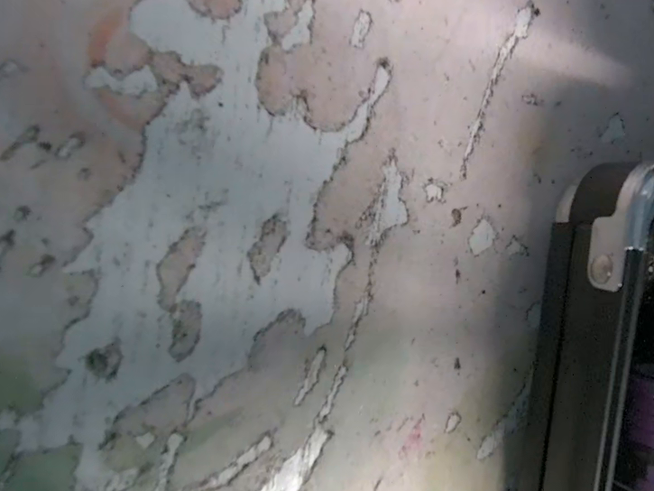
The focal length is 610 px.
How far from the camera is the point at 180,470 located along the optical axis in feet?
0.409

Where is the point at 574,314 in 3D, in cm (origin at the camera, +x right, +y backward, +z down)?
(5.3, -12.0, 1.4)

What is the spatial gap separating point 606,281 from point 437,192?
0.135 feet

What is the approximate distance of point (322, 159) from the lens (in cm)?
12.6

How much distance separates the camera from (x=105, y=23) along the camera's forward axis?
4.47 inches

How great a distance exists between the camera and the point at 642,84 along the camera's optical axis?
0.146 m

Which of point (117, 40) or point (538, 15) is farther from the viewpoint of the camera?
point (538, 15)

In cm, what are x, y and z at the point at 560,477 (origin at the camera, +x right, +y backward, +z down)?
(5.1, -12.3, 4.7)

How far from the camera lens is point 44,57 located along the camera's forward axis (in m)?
0.112

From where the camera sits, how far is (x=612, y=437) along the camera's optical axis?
0.110 metres

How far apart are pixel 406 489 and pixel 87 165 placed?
90 millimetres

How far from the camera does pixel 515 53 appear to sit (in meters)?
0.135

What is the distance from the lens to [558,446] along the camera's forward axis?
4.91 inches

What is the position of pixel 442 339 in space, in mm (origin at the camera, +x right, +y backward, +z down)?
(27, -137, 21)

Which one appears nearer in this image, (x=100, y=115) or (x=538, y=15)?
(x=100, y=115)

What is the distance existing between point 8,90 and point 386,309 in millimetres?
75

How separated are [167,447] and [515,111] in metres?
0.098

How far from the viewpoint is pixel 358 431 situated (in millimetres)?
134

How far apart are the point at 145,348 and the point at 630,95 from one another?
12.5 cm

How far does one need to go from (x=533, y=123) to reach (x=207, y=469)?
9.9 cm
